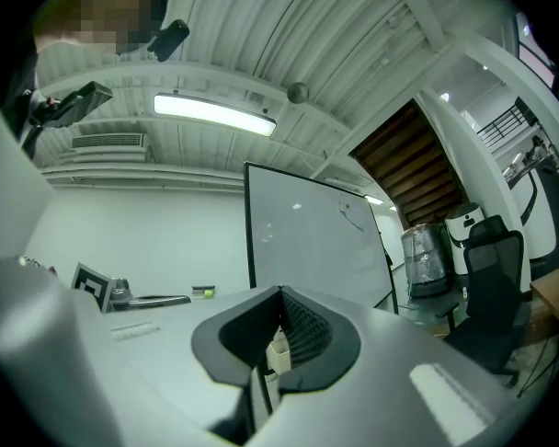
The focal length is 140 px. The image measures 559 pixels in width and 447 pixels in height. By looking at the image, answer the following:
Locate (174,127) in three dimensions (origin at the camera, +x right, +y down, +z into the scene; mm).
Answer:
(-1315, -1184, 1263)

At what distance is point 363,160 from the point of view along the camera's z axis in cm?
193.9

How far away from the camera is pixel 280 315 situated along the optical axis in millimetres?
100

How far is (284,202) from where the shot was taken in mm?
676

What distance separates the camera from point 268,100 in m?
1.219

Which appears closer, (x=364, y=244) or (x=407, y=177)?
(x=364, y=244)

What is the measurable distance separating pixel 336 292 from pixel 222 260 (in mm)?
1670

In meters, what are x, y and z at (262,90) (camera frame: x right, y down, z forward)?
(-0.160, -1.229, 0.976)

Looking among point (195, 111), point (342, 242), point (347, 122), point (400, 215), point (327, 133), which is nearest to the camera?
point (342, 242)

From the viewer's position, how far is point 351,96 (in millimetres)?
1166

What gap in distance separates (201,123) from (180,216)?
1339 mm

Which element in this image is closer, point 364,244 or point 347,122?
point 364,244

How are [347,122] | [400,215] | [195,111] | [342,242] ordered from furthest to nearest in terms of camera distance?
[400,215] → [347,122] → [195,111] → [342,242]

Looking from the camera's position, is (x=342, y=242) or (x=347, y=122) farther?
(x=347, y=122)

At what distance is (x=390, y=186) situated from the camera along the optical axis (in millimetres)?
2015

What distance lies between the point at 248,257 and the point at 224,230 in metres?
1.709

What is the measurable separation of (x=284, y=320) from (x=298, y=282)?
19.86 inches

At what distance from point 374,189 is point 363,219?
8.905 ft

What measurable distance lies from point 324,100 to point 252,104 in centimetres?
83.4

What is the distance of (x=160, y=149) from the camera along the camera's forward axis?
4.904 feet

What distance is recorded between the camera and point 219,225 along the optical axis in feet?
6.723

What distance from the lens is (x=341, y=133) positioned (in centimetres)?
167.8

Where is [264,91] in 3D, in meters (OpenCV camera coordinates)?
(-0.144, -1.230, 0.989)
